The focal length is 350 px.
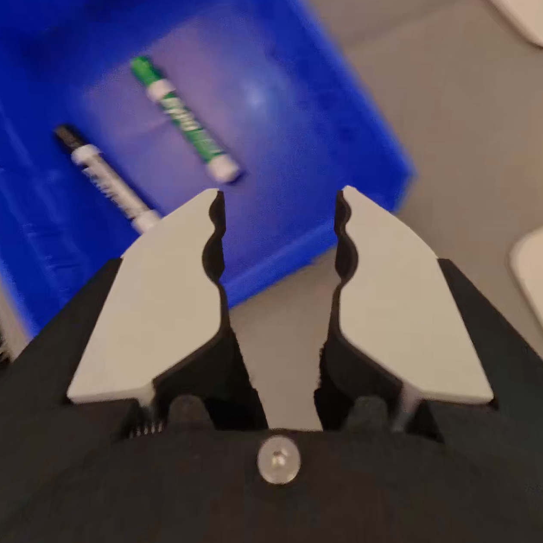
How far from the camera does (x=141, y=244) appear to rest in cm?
9.7

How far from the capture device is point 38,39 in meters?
0.280

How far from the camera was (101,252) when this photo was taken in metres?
0.271

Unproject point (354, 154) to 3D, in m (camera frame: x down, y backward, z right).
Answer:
(-0.079, -0.220, 0.055)

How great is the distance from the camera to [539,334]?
250 millimetres

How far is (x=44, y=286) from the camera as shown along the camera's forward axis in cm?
21.6

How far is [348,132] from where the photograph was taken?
0.670ft

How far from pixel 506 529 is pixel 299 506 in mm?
25

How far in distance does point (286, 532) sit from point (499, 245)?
26.2 centimetres

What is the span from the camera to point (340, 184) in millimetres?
257

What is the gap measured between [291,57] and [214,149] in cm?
8.6

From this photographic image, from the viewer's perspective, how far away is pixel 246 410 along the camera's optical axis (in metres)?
0.290

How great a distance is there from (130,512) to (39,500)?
12 millimetres

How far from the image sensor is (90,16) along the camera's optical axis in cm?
27.0

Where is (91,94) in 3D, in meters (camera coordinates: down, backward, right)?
(-0.152, -0.278, -0.152)

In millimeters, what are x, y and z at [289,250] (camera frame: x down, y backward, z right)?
(-15, -217, 12)
